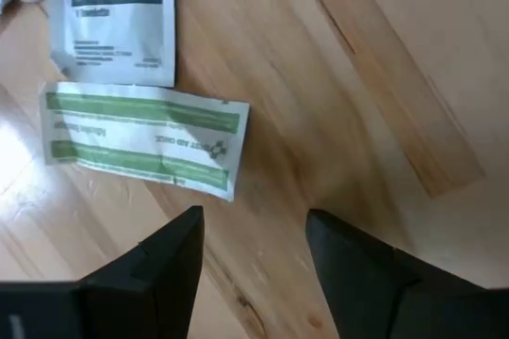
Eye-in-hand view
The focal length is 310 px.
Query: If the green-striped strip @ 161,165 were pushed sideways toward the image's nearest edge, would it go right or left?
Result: left
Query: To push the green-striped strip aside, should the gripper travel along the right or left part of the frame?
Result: left
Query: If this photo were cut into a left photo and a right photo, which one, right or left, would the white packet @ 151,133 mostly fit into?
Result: left
